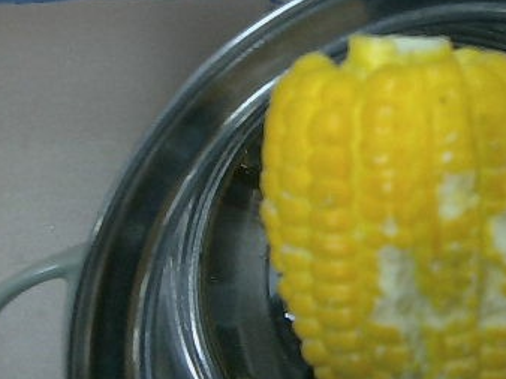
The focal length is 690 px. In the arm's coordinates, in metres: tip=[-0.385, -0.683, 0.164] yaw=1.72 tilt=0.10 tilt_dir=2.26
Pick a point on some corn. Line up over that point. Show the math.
Corn: pixel (404, 211)
Spot straight below the gripper: (400, 354)
Offset right in the image ≈ -0.005 m
Offset up in the image ≈ 0.042 m
Image right, in the arm's axes = (cos(yaw), sin(yaw)) = (cos(1.72), sin(1.72)) = (-0.149, 0.989)
Image up, in the arm's axes = (-sin(yaw), cos(yaw)) = (-0.989, -0.149)
Move = offset right * image right + offset up * image up = -0.005 * (-0.149, 0.989) + 0.042 * (-0.989, -0.149) = (-0.041, -0.011) m
New position = tip + move = (-0.385, -0.683) + (-0.041, -0.011) = (-0.426, -0.694) m
Distance to move = sqrt((-0.041)^2 + (-0.011)^2) = 0.042 m
Lined up already (within 0.02 m)? 0.042 >= 0.02, so no
